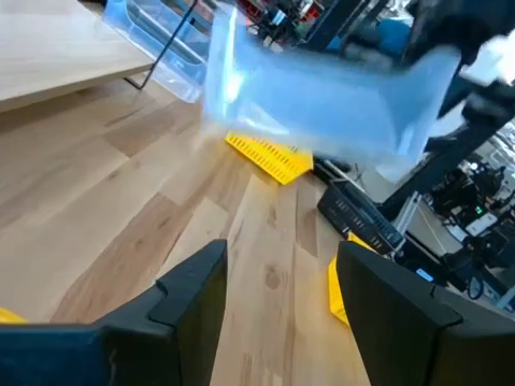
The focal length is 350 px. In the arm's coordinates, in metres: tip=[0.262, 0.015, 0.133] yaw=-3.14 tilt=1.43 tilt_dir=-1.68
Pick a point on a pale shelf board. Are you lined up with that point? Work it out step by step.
Pale shelf board: pixel (9, 48)
Spot straight below the gripper: below the image
Offset right in the image: about -0.197 m
Offset up in the image: about 0.227 m
Image right, in the arm's axes = (cos(yaw), sin(yaw)) = (cos(-3.14), sin(-3.14)) = (-1.000, -0.002)
Image up, in the arm's axes = (-sin(yaw), cos(yaw)) = (0.002, -1.000)
Move = offset right * image right + offset up * image up = -0.197 * (-1.000, -0.002) + 0.227 * (0.002, -1.000) = (0.197, -0.227) m
Goal = tip + move = (0.262, 0.015) + (0.197, -0.227) = (0.459, -0.212) m
Length of the move = sqrt(0.197^2 + (-0.227)^2) = 0.301 m
Lined up (within 0.02 m)? 0.301 >= 0.02, so no
